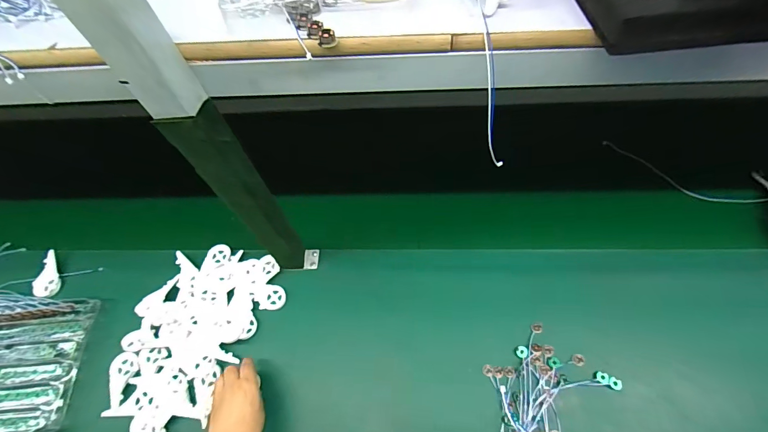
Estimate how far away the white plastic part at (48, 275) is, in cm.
71.2
